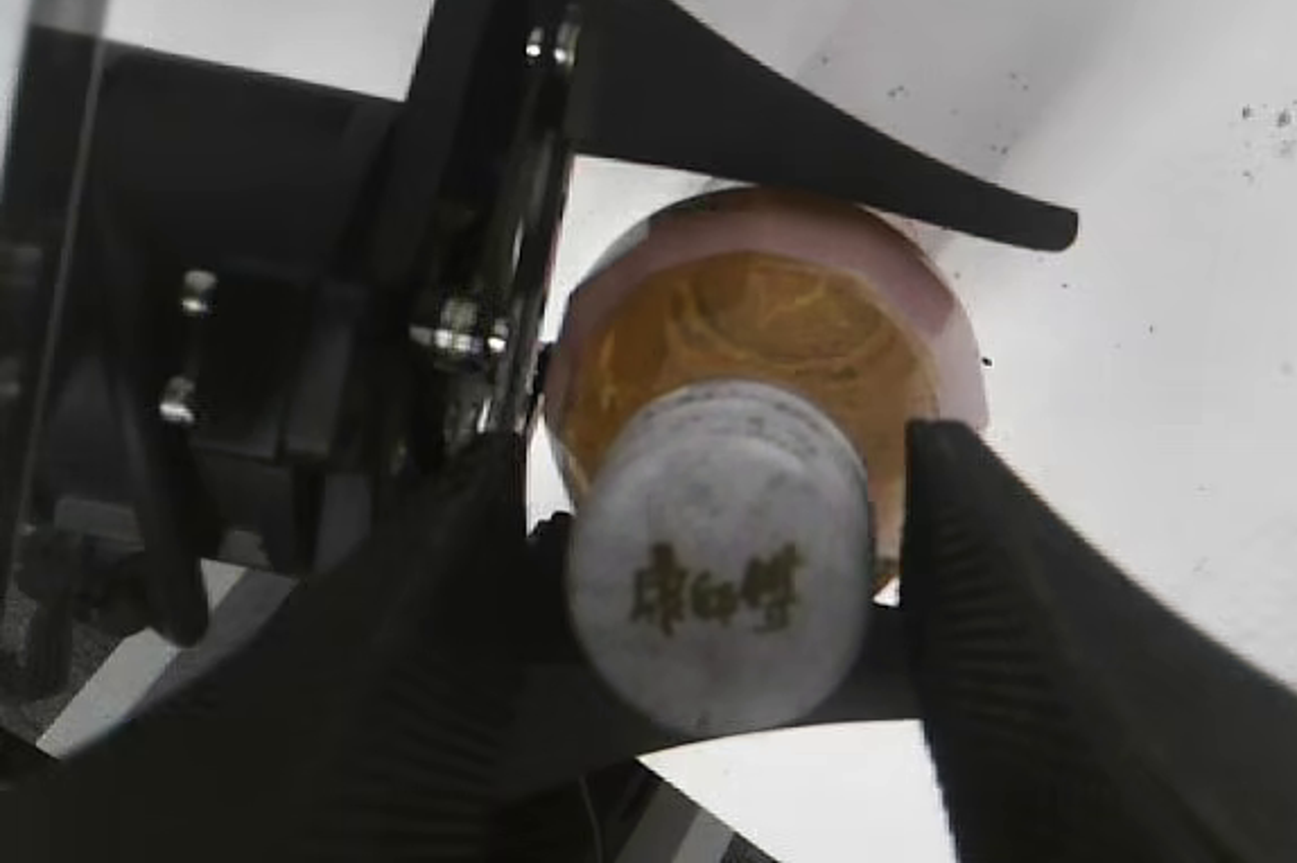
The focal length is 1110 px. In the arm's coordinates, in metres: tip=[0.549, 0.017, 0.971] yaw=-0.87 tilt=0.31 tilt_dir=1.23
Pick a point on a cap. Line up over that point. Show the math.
Cap: at (719, 583)
Spot straight below the gripper: (717, 511)
Gap right in the image: about 0.003 m
Gap up in the image: about 0.002 m
Image right, in the arm's axes = (cos(yaw), sin(yaw)) = (cos(-0.87), sin(-0.87)) = (0.645, -0.764)
Image up, in the arm's axes = (-sin(yaw), cos(yaw)) = (0.764, 0.645)
Move = gap right * image right + gap up * image up = 0.003 * (0.645, -0.764) + 0.002 * (0.764, 0.645) = (0.003, -0.001) m
New position = tip + move = (0.549, 0.017) + (0.003, -0.001) = (0.552, 0.016) m
Distance to move = sqrt(0.003^2 + (-0.001)^2) = 0.003 m
Lined up to begin with (within 0.02 m)? 0.003 < 0.02, so yes
